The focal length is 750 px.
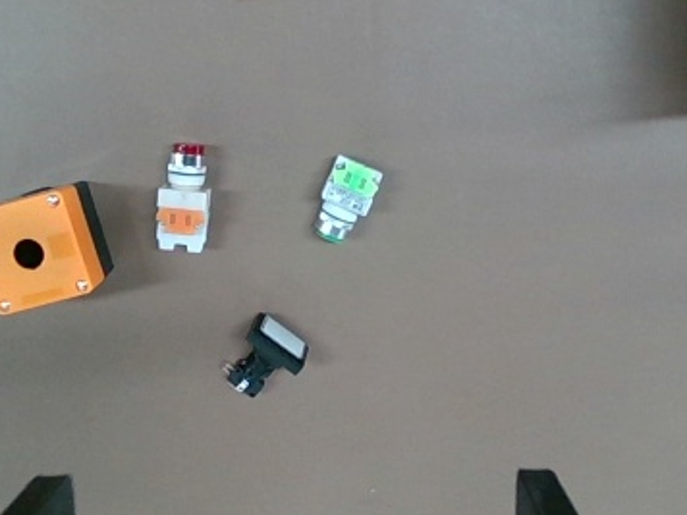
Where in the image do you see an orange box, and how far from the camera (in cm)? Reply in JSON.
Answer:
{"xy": [33, 247], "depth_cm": 53.8}

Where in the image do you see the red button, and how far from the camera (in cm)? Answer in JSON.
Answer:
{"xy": [184, 199], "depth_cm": 56.4}

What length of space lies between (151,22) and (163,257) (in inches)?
7.22

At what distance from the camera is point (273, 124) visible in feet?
1.899

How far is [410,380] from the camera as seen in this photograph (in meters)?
0.633

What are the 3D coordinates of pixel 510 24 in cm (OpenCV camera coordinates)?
(12.9, -18.1, 56.8)

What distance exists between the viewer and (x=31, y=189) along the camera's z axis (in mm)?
583

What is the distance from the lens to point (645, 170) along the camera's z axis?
59.9 centimetres

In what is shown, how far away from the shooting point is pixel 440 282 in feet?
2.014

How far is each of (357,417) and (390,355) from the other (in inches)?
2.38

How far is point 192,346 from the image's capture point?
0.618 m

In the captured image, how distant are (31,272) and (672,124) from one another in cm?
50.3

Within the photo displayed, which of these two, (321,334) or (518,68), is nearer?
(518,68)

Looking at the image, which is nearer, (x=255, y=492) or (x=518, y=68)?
(x=518, y=68)

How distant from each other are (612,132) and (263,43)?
0.285 m

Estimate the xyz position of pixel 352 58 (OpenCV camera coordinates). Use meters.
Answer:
(0.007, -0.154, 0.569)

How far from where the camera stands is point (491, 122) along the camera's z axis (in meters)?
0.585

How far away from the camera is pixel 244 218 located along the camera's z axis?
1.953ft

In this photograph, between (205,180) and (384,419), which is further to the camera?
(384,419)
